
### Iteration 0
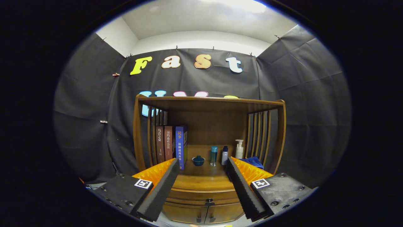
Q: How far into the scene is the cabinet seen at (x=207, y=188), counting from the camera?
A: 328 mm.
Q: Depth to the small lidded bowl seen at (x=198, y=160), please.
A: 554 mm.

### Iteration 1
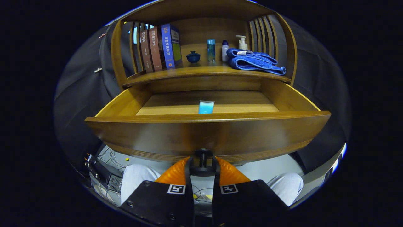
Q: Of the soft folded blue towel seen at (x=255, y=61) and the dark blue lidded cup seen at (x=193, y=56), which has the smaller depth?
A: The soft folded blue towel.

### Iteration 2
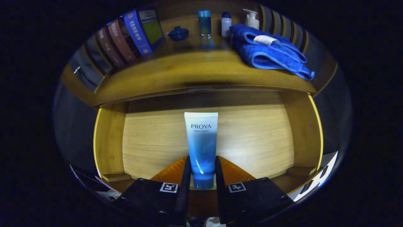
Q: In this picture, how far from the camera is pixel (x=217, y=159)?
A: 128 mm.
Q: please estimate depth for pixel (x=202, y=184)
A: 109 mm.
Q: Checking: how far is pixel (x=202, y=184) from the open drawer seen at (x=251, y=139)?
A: 139 mm.
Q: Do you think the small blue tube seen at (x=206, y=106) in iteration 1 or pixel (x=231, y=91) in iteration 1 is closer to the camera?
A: The small blue tube seen at (x=206, y=106) in iteration 1.
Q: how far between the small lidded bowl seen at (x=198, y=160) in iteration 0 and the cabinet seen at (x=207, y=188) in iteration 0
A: 236 mm.

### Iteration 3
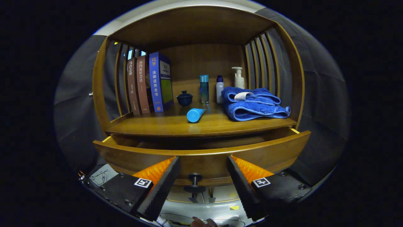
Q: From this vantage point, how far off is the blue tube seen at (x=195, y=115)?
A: 237 mm.
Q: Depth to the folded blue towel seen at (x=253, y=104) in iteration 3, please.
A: 221 mm.
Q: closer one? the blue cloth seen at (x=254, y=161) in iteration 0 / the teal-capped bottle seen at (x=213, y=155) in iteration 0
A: The blue cloth.
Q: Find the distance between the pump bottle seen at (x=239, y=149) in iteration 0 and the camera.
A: 575 mm.
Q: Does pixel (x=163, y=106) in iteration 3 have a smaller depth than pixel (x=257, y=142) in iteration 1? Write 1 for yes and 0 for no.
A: 0
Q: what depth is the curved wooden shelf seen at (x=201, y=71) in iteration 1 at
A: 251 mm.
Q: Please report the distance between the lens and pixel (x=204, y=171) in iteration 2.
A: 112 mm.
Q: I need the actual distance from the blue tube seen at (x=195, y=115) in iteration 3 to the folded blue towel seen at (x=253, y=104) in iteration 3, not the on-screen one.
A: 140 mm.
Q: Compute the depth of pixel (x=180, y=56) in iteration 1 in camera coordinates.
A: 466 mm.
